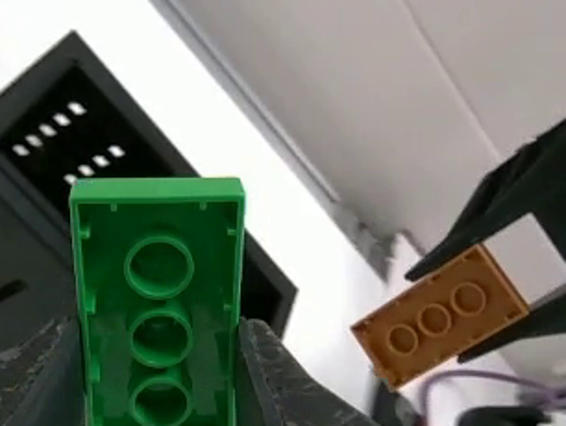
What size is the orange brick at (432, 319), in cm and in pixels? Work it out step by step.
Physical size ≈ 6.2 cm
Opposite edges: (370, 357), (505, 277)
Size in pixels = √((505 - 370)² + (357 - 277)²) = 157 px
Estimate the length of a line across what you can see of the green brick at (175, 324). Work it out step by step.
Physical size ≈ 3.1 cm
Opposite edges: (80, 324), (235, 324)
Size in pixels = 235 - 80 = 155 px
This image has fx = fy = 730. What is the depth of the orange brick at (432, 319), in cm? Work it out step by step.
Depth = focal length × physical size / size in pixels = 730 × 6.2 / 157 = 28.8 cm
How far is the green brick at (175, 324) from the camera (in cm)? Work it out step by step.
Depth = focal length × physical size / size in pixels = 730 × 3.1 / 155 = 14.6 cm
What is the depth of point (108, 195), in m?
0.127
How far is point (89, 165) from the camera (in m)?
0.386
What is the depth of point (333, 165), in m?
0.773
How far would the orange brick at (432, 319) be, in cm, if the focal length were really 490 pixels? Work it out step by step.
Depth = focal length × physical size / size in pixels = 490 × 6.2 / 157 = 19.4 cm
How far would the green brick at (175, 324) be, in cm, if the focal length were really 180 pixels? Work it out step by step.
Depth = focal length × physical size / size in pixels = 180 × 3.1 / 155 = 3.6 cm
